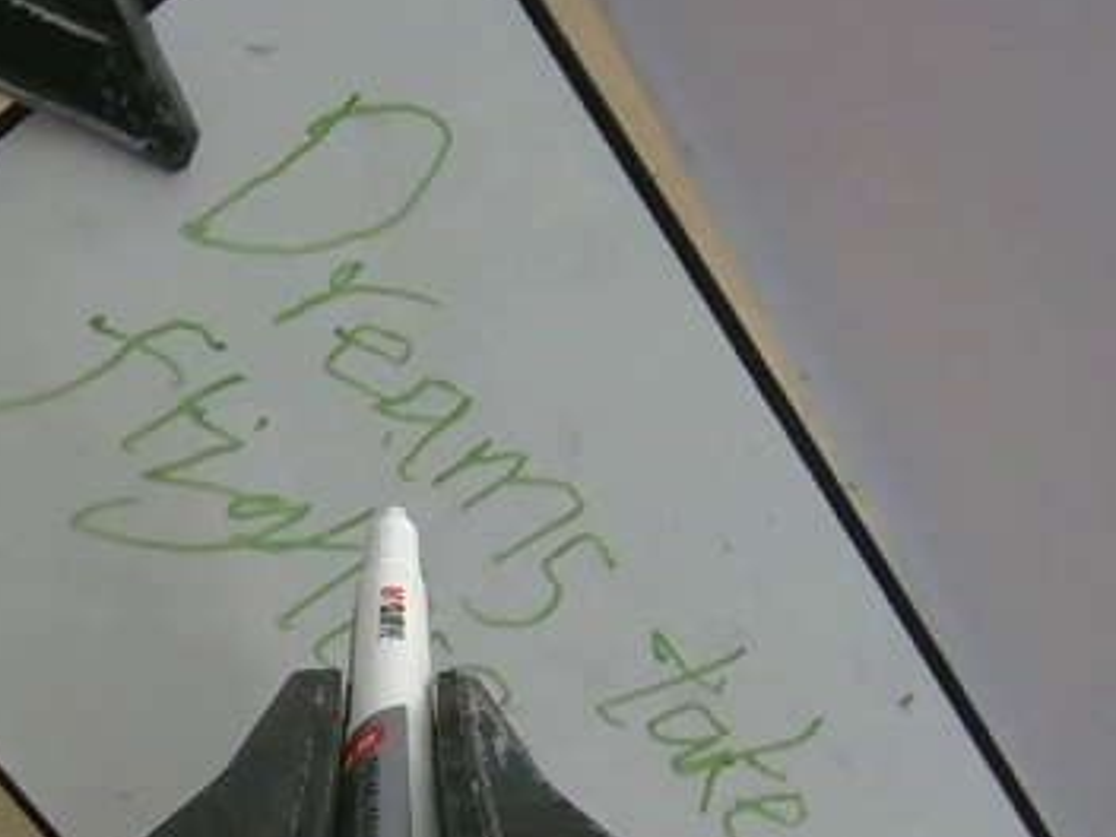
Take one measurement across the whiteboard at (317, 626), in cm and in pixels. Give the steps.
True size: about 28.2 cm
Opposite edges: (29, 805), (752, 359)
Size in the image = sqrt((752 - 29)^2 + (805 - 359)^2) = 849 px
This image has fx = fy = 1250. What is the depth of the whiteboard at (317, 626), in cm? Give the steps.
Distance = focal length * true size / size in the image = 1250 * 28.2 / 849 = 41.5 cm
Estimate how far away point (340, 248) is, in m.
0.36
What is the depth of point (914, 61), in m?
0.74
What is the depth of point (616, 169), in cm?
34.6
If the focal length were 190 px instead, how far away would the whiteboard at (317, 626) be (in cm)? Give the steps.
Distance = focal length * true size / size in the image = 190 * 28.2 / 849 = 6.3 cm
